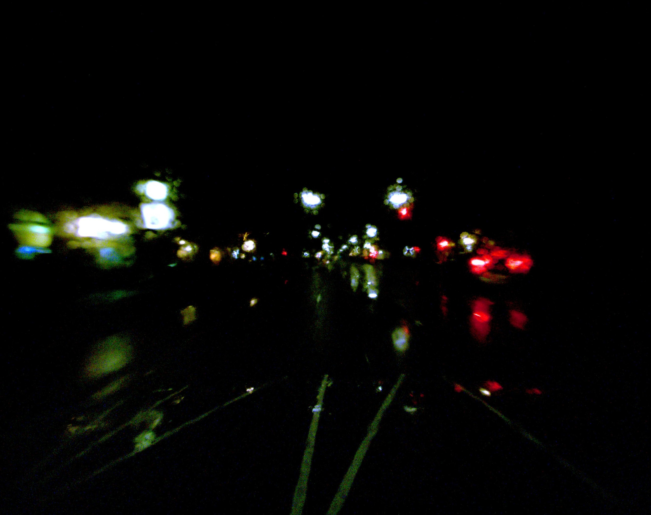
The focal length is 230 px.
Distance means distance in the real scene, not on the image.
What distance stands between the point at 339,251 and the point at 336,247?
35.3 inches

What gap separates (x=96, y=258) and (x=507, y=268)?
19279mm

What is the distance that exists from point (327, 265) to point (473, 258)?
89.4ft

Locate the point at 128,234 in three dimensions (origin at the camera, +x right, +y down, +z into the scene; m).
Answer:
(-11.49, -1.49, 13.29)

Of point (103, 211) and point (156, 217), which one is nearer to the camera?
point (156, 217)

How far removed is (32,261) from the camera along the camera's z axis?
909 centimetres

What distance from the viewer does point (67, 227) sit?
1042 centimetres

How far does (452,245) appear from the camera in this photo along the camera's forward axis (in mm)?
64511

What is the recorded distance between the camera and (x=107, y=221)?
12173 millimetres

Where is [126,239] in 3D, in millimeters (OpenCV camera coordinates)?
(-11617, -1224, 13286)

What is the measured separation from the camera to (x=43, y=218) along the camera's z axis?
9.86m

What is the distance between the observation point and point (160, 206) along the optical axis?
1015 centimetres

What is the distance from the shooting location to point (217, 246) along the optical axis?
75.8ft

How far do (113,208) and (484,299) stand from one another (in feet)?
59.6

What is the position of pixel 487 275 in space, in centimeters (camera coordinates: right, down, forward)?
(683, 68, 969)

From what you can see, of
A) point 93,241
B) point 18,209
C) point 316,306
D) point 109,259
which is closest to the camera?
point 316,306

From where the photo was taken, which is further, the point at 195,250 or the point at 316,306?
the point at 195,250

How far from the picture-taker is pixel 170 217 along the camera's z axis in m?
10.5

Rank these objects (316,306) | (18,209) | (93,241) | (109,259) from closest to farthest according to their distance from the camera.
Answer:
(316,306) < (18,209) < (93,241) < (109,259)

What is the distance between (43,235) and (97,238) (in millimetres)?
4416

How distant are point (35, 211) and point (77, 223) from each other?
1430 mm

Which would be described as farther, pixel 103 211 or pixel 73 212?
pixel 103 211

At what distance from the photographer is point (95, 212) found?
11.5 meters
